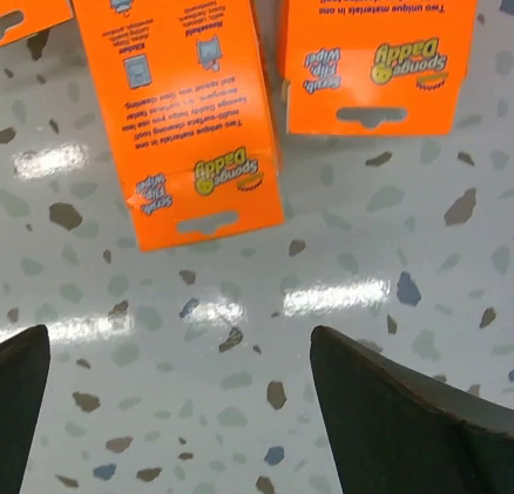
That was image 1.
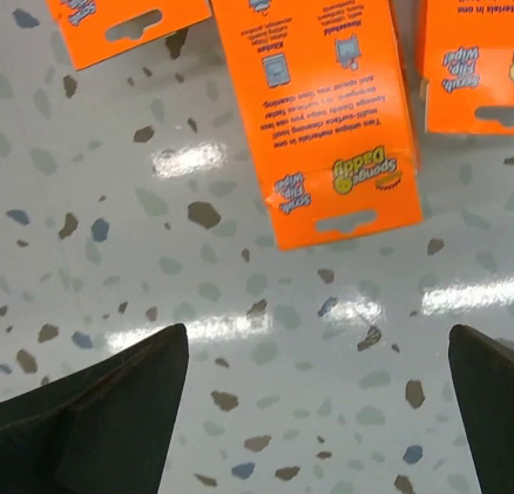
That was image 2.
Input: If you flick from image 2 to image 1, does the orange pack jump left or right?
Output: Left.
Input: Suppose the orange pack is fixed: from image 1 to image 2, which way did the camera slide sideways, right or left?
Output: Left.
